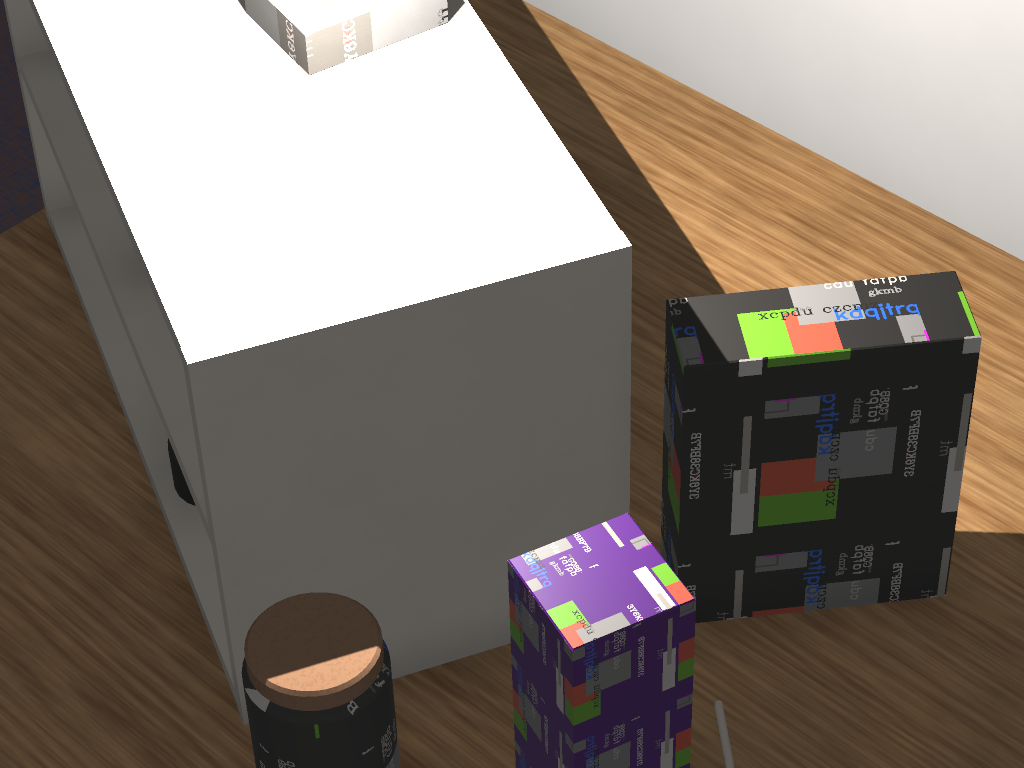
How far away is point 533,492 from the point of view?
136.1 cm

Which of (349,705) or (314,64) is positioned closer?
(349,705)

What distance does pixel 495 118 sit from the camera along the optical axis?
1352 mm

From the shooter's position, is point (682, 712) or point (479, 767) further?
point (479, 767)

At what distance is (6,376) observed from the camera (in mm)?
1621

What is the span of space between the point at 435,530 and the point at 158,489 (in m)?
0.245

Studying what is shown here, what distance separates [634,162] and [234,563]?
58.0 cm

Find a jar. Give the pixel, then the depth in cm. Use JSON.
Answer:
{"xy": [319, 686], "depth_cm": 122.6}

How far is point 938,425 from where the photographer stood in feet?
4.451

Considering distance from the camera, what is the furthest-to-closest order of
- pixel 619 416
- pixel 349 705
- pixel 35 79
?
1. pixel 35 79
2. pixel 619 416
3. pixel 349 705

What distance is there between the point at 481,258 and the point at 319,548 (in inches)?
7.43

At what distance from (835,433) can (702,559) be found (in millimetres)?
116

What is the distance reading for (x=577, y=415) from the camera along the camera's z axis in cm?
133.4

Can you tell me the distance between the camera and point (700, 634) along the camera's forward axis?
143.8 cm

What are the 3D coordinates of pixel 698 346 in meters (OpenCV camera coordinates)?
(0.100, -0.020, 1.315)

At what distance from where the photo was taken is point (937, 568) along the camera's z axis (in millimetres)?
1437

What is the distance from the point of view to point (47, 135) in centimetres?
158.6

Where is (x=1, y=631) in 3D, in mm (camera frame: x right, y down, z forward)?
(-304, 147, 1455)
